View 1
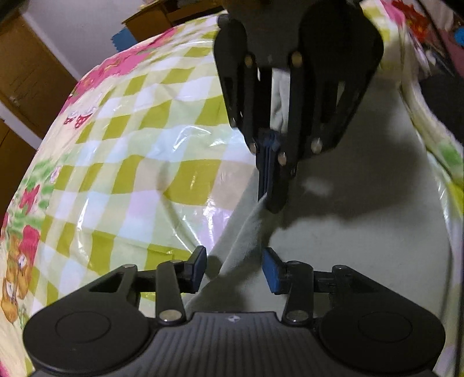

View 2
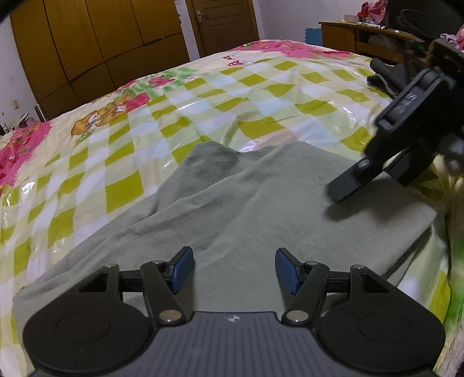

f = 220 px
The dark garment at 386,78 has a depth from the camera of 35cm.
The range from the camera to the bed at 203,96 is 44cm.
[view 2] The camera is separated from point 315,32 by 159cm.
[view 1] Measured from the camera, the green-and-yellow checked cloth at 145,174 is 25cm away.
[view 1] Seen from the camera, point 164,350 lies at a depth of 4cm.
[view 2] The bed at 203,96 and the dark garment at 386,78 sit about 44cm from each other.
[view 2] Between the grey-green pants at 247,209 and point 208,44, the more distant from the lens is point 208,44.
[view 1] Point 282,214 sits 18cm from the camera.
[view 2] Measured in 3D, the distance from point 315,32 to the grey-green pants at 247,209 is 235cm.
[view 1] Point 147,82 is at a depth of 37cm.
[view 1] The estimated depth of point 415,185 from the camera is 14cm.
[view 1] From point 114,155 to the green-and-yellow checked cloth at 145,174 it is 11cm.
